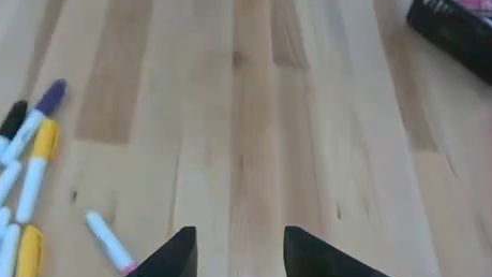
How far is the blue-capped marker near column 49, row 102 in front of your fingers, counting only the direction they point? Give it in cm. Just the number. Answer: 19.9
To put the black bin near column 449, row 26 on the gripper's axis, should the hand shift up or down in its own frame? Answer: up
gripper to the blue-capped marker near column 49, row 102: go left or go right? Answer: left
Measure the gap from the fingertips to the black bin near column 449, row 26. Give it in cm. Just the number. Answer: 41.5
